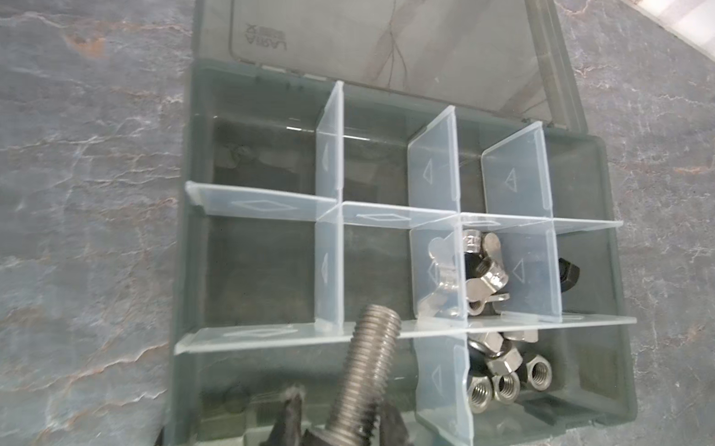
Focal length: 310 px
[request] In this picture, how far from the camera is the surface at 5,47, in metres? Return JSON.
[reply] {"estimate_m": 0.164}
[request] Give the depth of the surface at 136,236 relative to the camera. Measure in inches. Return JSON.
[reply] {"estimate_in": 6.7}
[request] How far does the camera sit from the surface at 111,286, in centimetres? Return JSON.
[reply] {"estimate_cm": 16.2}
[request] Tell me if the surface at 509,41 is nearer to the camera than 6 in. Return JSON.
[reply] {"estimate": false}
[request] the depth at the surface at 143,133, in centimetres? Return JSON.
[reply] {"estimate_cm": 18.2}
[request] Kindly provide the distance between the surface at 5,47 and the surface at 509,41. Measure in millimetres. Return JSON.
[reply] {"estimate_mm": 373}
